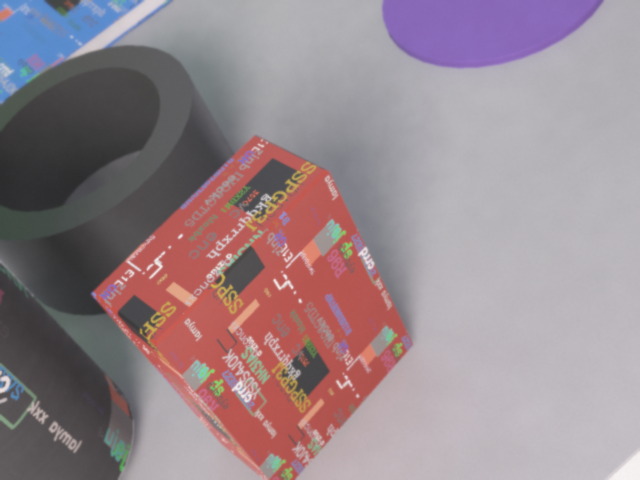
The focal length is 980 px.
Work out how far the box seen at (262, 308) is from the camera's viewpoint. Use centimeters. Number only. 26.5
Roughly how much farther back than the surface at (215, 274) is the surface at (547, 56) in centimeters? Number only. 13.8
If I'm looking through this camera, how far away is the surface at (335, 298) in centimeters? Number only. 28.5
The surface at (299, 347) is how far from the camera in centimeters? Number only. 28.3
